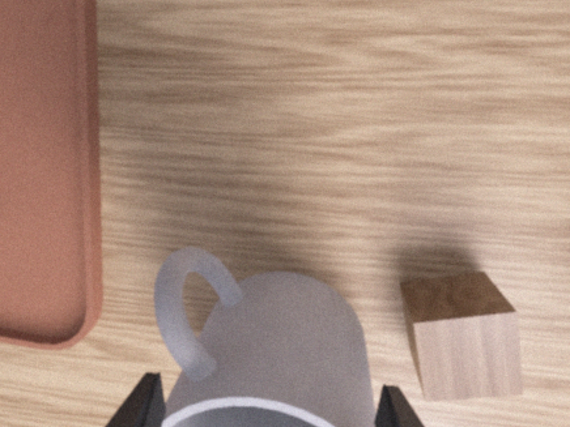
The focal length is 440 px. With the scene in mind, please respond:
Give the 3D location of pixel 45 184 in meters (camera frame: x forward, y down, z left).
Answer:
(0.209, -0.014, 0.119)

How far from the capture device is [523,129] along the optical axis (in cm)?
18.6

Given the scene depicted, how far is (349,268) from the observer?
21.0 cm

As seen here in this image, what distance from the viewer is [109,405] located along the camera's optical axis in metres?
0.249

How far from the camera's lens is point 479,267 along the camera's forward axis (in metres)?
0.204

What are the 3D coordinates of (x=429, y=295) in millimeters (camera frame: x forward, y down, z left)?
(193, 35, -61)

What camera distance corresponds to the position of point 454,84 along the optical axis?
0.183 meters

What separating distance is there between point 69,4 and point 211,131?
8.0 centimetres

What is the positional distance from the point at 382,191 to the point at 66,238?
0.517ft

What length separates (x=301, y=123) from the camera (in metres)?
0.193

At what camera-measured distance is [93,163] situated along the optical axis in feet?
0.657

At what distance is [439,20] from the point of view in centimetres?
17.7

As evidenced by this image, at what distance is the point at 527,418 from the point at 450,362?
8.3cm
